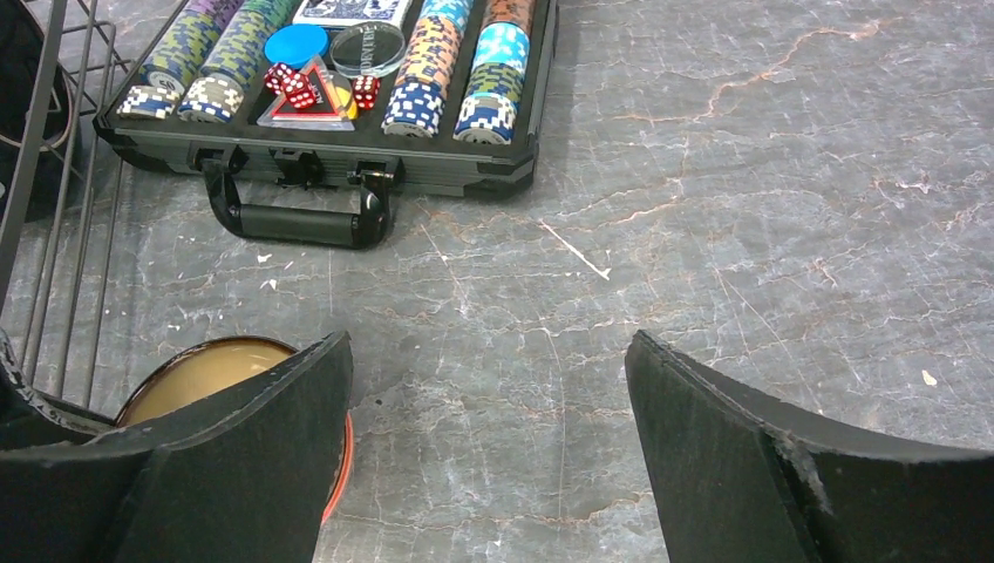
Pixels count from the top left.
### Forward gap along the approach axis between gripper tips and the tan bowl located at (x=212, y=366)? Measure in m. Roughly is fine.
Roughly 0.05 metres.

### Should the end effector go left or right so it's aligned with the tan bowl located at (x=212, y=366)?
Left.

